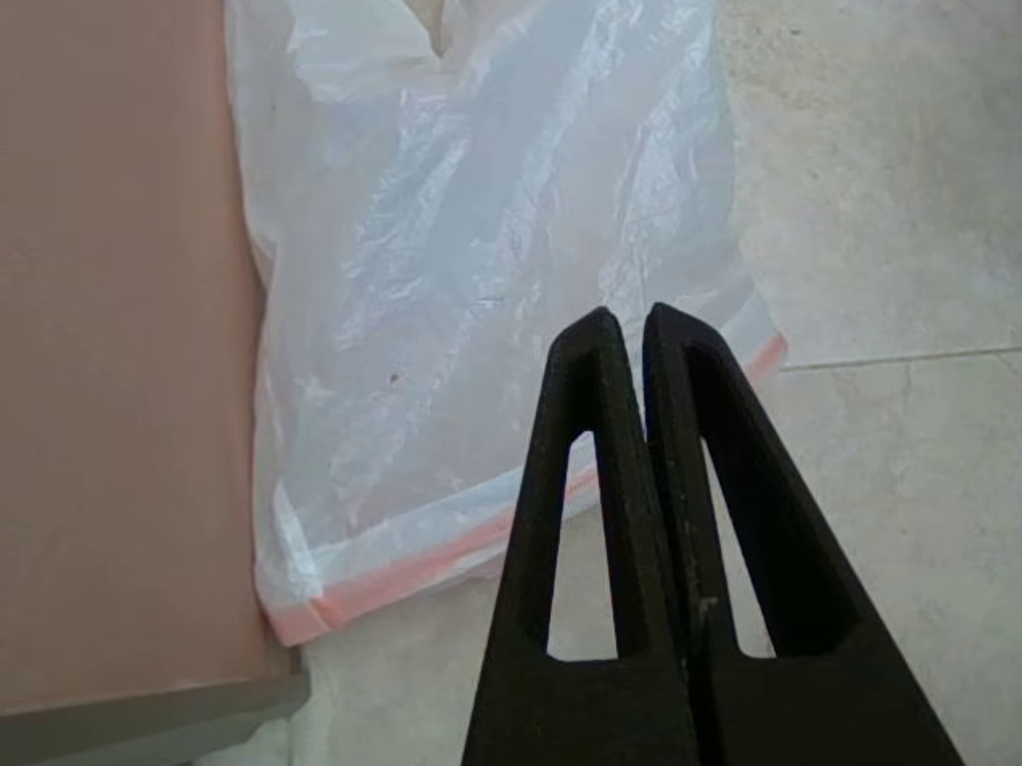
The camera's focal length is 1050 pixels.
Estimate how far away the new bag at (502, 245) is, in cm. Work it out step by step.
Physical size ≈ 27.2 cm
Edge pixels: (256, 259), (735, 232)
Apparent size = √((735 − 256)² + (259 − 232)²) = 480 px
Depth = focal length × physical size / apparent size = 1050 × 27.2 / 480 = 59.5 cm
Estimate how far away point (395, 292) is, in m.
0.576
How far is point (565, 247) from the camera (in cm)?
58.3
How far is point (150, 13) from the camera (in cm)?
49.7
